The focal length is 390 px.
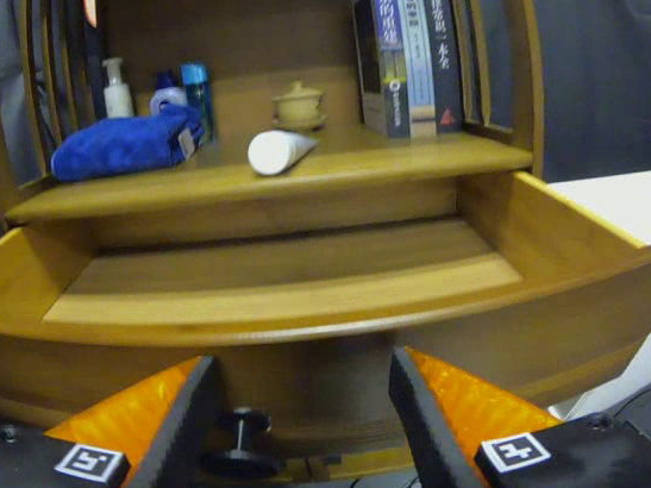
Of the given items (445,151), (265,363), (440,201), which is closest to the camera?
(265,363)

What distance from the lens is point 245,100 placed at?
0.671 metres

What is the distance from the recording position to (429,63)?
45.8 cm

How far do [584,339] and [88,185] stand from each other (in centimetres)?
52.7

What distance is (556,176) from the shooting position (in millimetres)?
986

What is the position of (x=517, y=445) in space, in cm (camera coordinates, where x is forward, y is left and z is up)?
(7.6, -4.8, -5.9)

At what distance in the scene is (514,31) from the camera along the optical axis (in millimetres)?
317

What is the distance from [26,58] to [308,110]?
451 mm

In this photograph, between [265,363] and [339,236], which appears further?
[339,236]

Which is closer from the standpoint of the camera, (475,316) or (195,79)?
(475,316)

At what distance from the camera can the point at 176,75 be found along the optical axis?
63.2 centimetres

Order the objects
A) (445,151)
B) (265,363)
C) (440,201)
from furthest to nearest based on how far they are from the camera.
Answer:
1. (440,201)
2. (445,151)
3. (265,363)

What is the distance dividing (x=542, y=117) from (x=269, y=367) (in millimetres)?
376

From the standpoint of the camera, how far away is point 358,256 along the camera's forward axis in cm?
47.8

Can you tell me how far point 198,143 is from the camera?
58.8cm

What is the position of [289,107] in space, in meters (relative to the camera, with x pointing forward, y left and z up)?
(0.585, 0.056, 0.248)

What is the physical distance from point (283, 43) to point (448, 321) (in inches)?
26.14

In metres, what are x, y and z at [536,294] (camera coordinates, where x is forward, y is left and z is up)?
(0.162, -0.098, -0.029)

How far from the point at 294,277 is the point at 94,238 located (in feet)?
1.064

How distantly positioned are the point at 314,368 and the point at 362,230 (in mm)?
390

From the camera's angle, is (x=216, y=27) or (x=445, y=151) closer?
(x=445, y=151)

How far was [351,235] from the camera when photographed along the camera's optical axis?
0.533 m

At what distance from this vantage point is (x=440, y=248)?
47.3 centimetres
